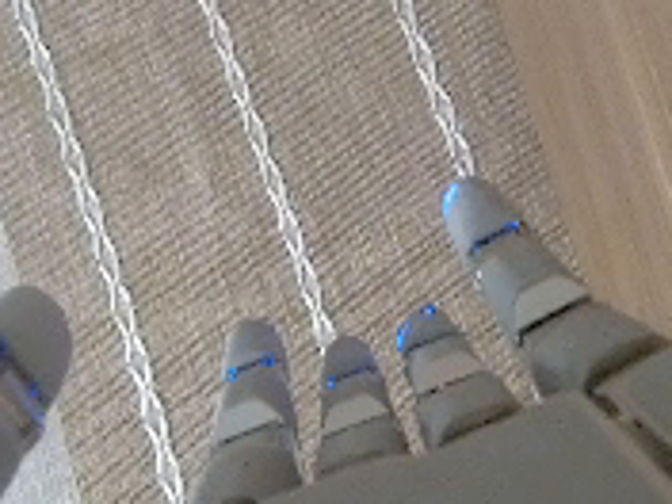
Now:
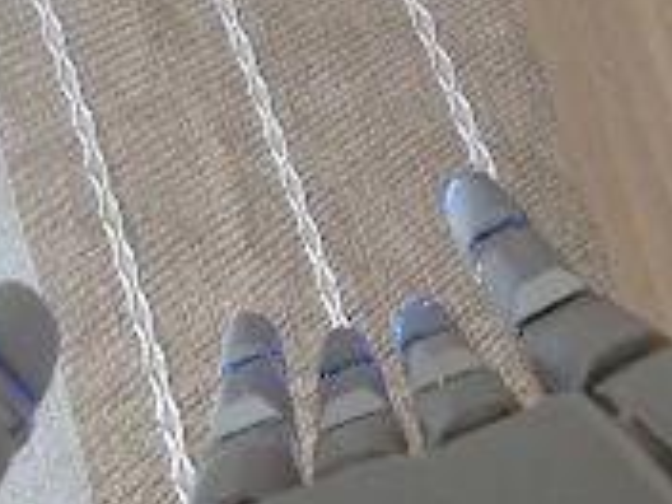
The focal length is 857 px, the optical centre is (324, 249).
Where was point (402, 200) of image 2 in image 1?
[365, 145]
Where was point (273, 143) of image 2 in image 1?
[234, 86]
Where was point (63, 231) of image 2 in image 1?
[23, 173]
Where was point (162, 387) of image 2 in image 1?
[129, 329]
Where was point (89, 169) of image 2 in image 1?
[51, 113]
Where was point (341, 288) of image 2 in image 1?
[304, 231]
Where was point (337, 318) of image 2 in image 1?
[300, 261]
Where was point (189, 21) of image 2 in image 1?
out of view
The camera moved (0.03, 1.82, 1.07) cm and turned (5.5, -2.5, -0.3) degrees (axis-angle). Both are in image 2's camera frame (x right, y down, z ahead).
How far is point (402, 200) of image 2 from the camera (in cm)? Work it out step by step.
In image 1: (365, 145)
Lens distortion: small, but non-square pixels can throw off triangulation
Depth: about 49.5 cm
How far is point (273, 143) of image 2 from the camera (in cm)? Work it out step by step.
In image 1: (234, 86)
Lens distortion: small, but non-square pixels can throw off triangulation
Depth: about 50.9 cm
